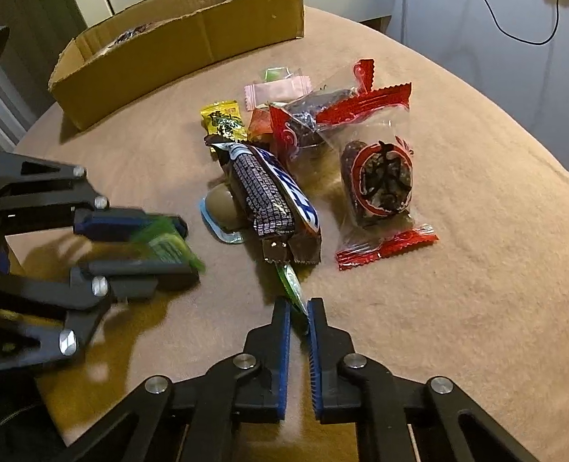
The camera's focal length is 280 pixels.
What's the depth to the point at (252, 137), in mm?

167

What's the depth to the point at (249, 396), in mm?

63

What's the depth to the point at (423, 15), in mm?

471

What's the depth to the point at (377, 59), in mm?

213

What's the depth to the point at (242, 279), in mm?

137

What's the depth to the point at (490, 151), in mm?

160

